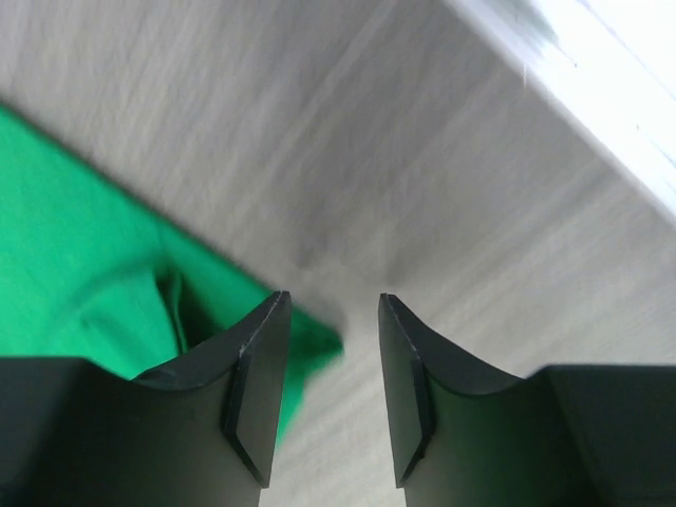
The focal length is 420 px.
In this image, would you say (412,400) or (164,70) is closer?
(412,400)

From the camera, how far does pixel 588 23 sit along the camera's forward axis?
0.108 meters

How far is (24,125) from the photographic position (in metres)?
0.159

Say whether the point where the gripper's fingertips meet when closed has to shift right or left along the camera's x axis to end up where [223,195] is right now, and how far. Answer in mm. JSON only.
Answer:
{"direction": "left", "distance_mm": 41}

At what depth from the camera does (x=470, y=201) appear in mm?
136

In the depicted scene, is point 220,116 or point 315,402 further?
point 315,402

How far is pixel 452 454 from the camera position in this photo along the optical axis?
0.060m

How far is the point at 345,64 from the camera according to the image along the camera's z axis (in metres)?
0.126

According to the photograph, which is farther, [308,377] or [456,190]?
[308,377]

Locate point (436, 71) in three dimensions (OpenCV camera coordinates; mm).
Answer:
(29, -54, 122)

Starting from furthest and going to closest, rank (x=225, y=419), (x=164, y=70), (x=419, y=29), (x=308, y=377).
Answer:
(x=308, y=377) → (x=164, y=70) → (x=419, y=29) → (x=225, y=419)

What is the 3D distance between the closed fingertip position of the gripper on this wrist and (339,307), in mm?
17

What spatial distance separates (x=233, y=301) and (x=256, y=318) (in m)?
0.062

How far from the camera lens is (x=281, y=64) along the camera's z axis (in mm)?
130

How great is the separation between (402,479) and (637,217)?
0.350 ft

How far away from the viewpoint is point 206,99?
14.0 cm

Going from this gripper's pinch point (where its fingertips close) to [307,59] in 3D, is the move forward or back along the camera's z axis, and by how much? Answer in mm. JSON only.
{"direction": "back", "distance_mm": 21}

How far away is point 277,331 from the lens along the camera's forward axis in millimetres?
119

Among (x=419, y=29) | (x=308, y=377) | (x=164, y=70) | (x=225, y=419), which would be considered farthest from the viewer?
(x=308, y=377)

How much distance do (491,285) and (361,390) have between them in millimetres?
75

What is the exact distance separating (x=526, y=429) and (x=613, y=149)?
0.374 ft

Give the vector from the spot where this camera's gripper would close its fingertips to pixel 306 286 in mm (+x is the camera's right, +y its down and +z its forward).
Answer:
(-10, -5, 15)

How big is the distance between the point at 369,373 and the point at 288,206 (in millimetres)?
80

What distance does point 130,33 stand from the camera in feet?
0.445

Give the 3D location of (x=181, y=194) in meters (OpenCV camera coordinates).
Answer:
(-0.061, -0.022, 0.158)

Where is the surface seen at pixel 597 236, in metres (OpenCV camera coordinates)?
(0.084, -0.006, 0.133)
